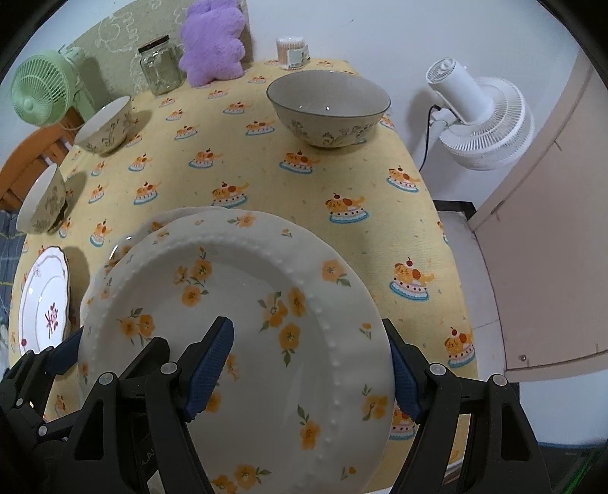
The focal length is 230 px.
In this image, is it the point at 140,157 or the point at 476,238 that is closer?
the point at 140,157

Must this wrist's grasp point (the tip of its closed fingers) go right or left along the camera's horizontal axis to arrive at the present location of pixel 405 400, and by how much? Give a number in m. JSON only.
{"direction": "right", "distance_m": 0.037}

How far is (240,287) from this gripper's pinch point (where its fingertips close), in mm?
44

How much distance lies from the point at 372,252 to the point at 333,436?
15.5 centimetres

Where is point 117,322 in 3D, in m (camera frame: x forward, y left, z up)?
(0.125, 0.132, -0.045)

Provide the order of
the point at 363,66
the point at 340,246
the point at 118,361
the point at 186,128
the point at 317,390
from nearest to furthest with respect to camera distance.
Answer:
the point at 317,390 → the point at 118,361 → the point at 340,246 → the point at 186,128 → the point at 363,66

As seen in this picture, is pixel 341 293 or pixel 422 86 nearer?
pixel 341 293

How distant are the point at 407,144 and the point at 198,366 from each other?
0.85 meters

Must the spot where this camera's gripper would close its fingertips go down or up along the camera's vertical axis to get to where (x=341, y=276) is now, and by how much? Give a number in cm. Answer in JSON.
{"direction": "up", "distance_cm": 2.9}

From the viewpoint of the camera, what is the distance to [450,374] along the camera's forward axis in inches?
2.60

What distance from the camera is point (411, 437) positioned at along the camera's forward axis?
13.2 centimetres

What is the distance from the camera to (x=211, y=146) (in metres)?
0.26

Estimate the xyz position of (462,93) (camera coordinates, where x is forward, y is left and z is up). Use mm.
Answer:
(311, -341, 356)

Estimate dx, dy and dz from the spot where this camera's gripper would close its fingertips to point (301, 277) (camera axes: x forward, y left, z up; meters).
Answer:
(-0.015, 0.001, 0.028)

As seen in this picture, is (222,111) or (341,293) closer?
(341,293)

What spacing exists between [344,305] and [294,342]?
0.108 ft

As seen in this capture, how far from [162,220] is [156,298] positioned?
0.07 metres

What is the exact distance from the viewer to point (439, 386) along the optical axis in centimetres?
6.1

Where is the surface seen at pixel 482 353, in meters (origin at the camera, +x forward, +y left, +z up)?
(0.805, -0.861, -0.443)

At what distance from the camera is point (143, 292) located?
137mm

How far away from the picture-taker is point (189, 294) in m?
0.14

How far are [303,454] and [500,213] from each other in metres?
1.26

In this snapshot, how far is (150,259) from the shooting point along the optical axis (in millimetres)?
137

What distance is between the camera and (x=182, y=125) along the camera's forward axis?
29.0 centimetres

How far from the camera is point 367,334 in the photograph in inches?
3.71

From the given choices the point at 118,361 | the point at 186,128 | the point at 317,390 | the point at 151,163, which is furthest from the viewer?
the point at 186,128

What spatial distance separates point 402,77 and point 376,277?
615 millimetres
